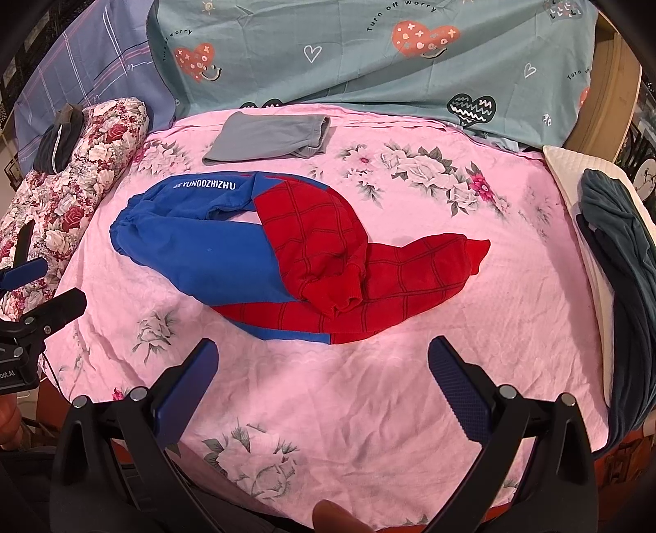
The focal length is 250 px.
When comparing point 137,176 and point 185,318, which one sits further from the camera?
point 137,176

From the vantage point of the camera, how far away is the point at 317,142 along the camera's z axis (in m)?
0.451

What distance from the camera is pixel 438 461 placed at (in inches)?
7.45

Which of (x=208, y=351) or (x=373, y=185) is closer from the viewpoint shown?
(x=208, y=351)

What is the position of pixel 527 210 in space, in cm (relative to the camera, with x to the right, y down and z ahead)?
(46.3, -12.9, 42.4)

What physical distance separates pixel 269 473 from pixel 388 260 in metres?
0.295

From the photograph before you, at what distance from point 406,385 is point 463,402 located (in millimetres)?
198

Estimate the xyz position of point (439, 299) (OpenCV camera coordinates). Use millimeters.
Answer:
(137, 39, 276)

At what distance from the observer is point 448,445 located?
199 millimetres

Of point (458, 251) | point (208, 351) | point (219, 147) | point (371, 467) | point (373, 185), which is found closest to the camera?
point (208, 351)

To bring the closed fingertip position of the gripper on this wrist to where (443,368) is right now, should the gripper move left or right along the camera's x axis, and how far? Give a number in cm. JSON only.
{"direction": "right", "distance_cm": 5.0}

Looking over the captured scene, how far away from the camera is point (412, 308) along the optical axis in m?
0.276

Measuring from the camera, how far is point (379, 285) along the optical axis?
0.301m

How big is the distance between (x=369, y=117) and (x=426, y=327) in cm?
50.3

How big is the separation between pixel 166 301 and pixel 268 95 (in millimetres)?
571

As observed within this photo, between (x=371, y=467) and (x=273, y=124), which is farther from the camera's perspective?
(x=273, y=124)

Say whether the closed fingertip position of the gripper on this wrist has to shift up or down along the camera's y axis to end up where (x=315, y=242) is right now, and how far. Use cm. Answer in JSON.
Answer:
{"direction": "up", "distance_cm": 6.7}

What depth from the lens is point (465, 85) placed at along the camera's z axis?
0.437 meters

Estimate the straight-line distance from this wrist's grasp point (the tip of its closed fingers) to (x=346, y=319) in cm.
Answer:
15.3

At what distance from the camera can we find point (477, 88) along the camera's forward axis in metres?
0.435

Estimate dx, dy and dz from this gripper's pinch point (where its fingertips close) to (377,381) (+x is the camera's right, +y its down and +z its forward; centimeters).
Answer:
(5.6, 9.1, 12.3)

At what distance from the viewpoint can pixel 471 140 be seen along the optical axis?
518 mm

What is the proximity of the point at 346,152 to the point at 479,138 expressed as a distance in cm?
38.1

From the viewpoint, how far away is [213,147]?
492mm

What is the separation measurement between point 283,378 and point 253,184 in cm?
29.7

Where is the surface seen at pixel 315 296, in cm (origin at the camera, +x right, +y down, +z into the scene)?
(-1.1, 3.3, 28.3)

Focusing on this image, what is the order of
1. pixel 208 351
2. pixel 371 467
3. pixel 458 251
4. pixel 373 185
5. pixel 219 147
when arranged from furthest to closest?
pixel 219 147, pixel 373 185, pixel 458 251, pixel 371 467, pixel 208 351
